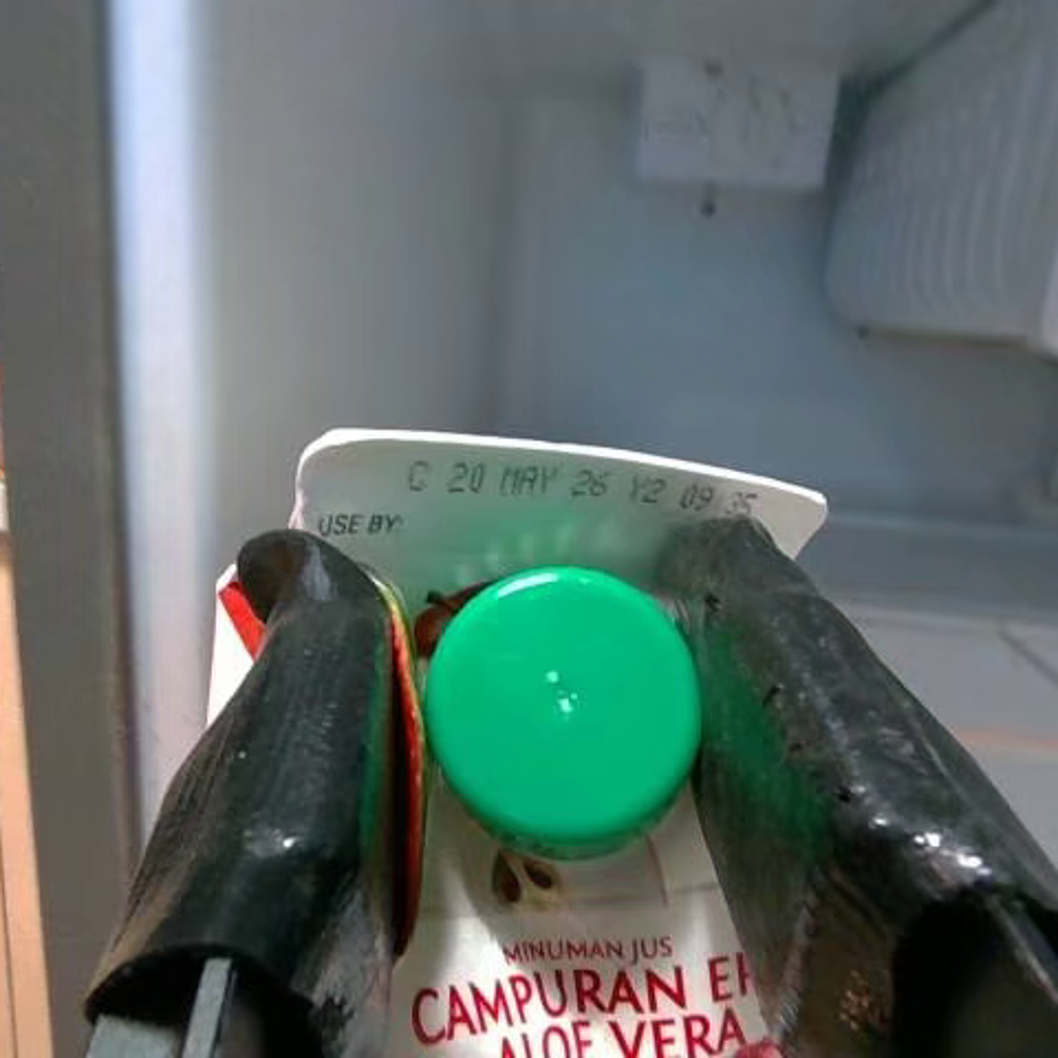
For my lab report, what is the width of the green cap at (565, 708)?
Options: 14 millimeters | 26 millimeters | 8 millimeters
26 millimeters
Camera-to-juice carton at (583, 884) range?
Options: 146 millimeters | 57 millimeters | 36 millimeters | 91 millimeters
91 millimeters
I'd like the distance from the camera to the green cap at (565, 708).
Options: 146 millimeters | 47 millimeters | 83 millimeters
83 millimeters
